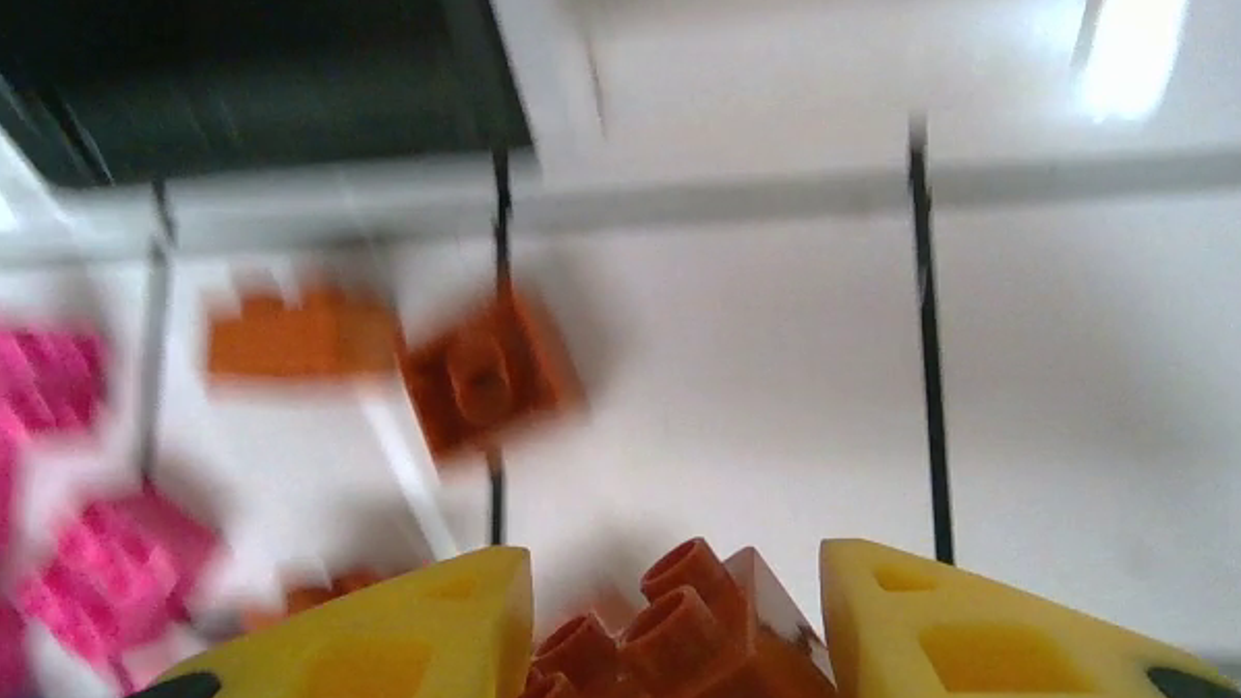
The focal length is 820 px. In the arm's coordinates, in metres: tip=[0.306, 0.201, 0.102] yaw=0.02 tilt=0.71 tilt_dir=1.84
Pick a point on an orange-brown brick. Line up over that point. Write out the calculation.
Orange-brown brick: at (686, 661)
Going straight down, the gripper lands at: (672, 588)
Gap right in the image ≈ 0.003 m
Gap up in the image ≈ -0.006 m
Image right, in the arm's axes = (cos(yaw), sin(yaw)) = (cos(0.02), sin(0.02)) = (1.000, 0.020)
Image up, in the arm's axes = (-sin(yaw), cos(yaw)) = (-0.020, 1.000)
Move = gap right × image right + gap up × image up = 0.003 × (1.000, 0.020) + (-0.006) × (-0.020, 1.000) = (0.003, -0.006) m
Target = tip + move = (0.306, 0.201) + (0.003, -0.006) = (0.309, 0.195) m
Distance to move = √(0.003² + (-0.006)²) = 0.007 m
Lined up before moving (within 0.02 m)? 0.007 < 0.02, so yes
